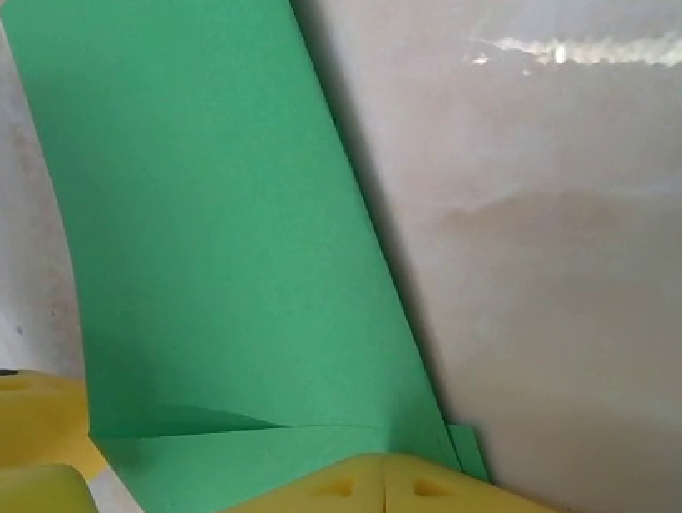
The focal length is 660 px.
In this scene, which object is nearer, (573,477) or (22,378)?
(573,477)

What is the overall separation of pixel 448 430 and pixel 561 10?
5.1 cm

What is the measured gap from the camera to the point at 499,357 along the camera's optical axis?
0.246 feet

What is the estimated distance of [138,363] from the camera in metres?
0.146

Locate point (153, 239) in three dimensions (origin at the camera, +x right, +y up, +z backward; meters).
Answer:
(-0.035, 0.003, -0.127)

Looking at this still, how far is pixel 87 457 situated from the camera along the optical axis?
16.0cm

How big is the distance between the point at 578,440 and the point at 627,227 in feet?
0.082

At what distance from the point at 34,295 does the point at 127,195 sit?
8.3 centimetres

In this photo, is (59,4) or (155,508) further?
(155,508)

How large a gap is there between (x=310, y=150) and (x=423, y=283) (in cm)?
2.4

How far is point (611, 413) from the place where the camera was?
0.217ft

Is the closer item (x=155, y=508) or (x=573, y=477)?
(x=573, y=477)

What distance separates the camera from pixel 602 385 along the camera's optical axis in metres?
0.066

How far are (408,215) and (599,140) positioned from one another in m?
0.026

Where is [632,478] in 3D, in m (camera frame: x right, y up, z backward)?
(0.030, -0.023, -0.066)

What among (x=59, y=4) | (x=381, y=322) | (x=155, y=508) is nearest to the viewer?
(x=381, y=322)

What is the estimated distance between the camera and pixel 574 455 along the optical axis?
0.071 meters

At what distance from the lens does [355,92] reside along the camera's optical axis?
0.081 m

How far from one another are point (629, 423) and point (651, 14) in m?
0.039

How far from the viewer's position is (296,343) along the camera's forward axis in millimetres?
103

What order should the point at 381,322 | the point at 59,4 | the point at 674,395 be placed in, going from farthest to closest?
the point at 59,4
the point at 381,322
the point at 674,395

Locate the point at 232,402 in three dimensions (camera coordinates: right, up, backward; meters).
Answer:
(-0.020, -0.027, -0.122)

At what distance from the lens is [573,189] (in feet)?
0.206
